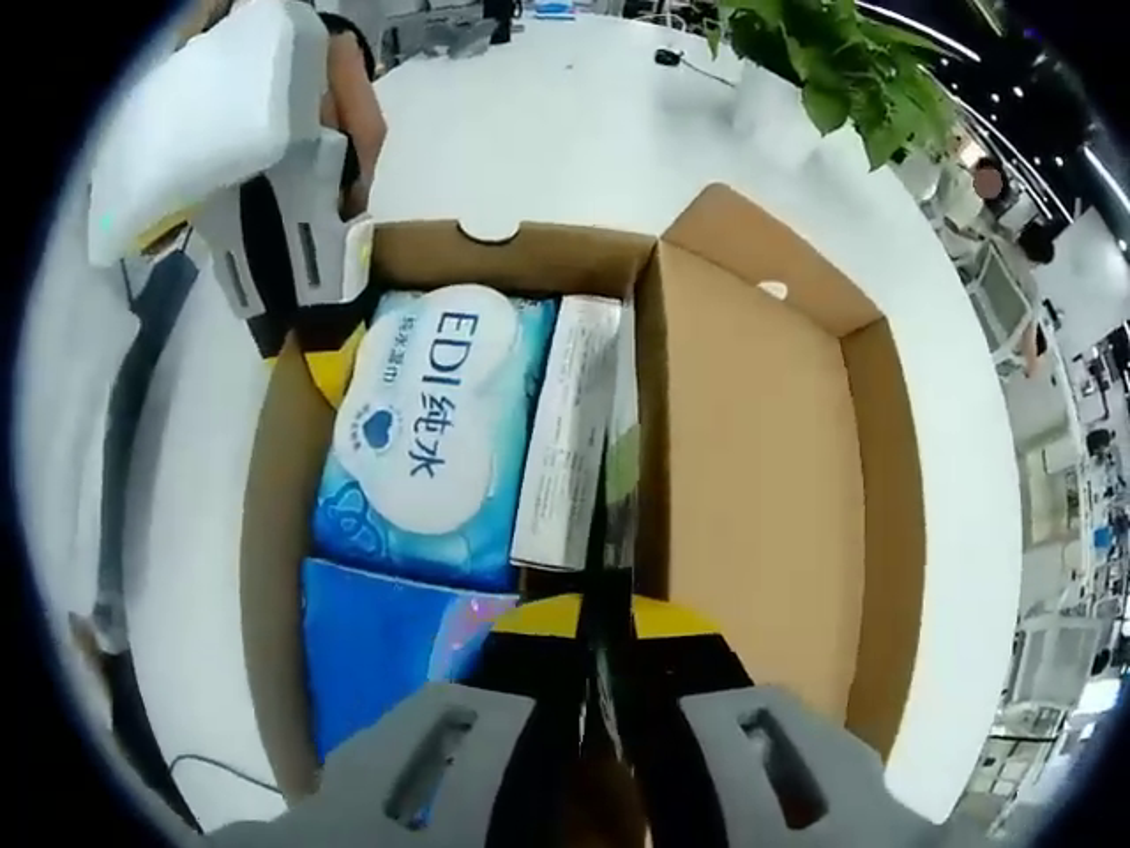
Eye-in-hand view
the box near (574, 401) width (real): 2.7 centimeters
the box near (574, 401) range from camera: 14.6 centimeters
